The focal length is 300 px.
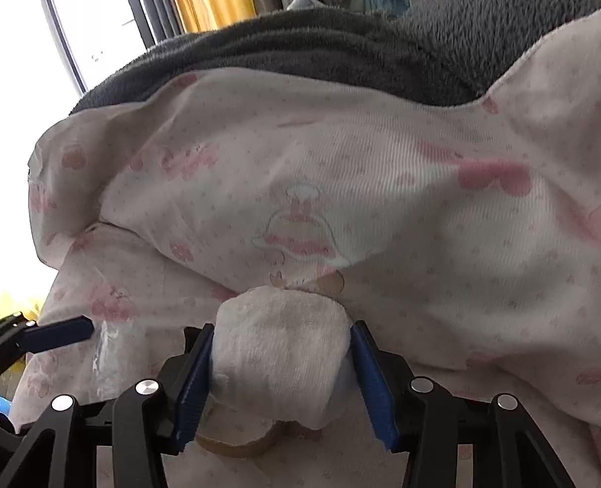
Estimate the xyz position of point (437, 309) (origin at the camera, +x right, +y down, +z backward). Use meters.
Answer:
(0.065, 0.031, -0.131)

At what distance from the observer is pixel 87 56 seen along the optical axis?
156.7 cm

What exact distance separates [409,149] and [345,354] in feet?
0.318

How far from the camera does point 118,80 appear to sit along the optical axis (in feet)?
0.772

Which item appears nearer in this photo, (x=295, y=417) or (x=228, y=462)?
(x=295, y=417)

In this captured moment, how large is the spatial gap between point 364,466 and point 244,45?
1.060 ft

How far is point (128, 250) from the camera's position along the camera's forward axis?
26.9 centimetres

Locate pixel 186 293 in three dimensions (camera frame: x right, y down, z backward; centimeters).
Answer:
(-8.6, 3.8, -21.8)

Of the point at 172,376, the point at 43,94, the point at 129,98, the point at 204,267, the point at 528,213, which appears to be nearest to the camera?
the point at 172,376

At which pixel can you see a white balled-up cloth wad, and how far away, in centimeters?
(280,360), 9.6 centimeters

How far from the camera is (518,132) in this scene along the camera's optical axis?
12.8 centimetres

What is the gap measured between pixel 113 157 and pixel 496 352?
13.28 inches

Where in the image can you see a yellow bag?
(8, 311)

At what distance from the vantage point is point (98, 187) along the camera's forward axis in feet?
0.901

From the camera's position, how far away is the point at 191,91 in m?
0.225

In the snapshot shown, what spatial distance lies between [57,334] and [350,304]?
0.191 m

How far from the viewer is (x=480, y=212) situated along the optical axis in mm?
113

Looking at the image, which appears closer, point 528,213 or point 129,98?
point 528,213

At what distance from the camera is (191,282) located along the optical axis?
0.742 feet
